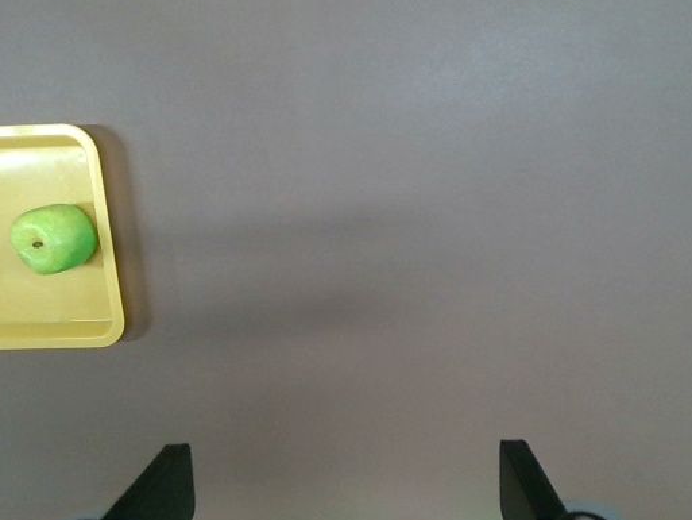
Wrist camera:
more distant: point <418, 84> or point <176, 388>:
point <176, 388>
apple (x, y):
<54, 239>
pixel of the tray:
<0, 301>
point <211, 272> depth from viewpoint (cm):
64.5
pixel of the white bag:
Not in view.
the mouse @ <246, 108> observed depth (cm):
Not visible.
